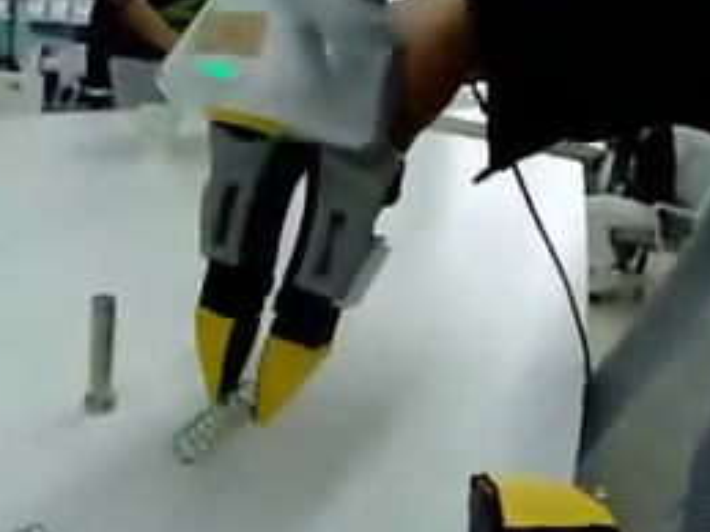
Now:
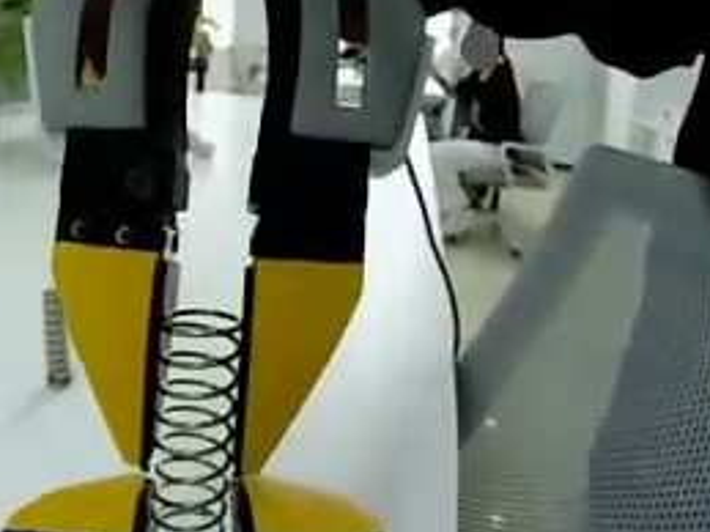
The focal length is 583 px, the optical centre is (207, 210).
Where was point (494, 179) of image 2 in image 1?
[643, 240]
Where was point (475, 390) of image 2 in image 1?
[600, 400]
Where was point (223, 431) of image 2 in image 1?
moved
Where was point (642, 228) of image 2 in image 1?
out of view
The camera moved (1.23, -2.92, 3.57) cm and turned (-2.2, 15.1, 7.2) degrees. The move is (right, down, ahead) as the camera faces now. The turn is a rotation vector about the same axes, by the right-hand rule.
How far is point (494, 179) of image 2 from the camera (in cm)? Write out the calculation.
Same point in image 1: (643, 240)
Lens distortion: too large to triangulate
Estimated depth ≈ 303.5 cm
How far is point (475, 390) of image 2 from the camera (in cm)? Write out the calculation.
Same point in image 1: (600, 400)
Lens distortion: too large to triangulate
Estimated depth ≈ 32.1 cm
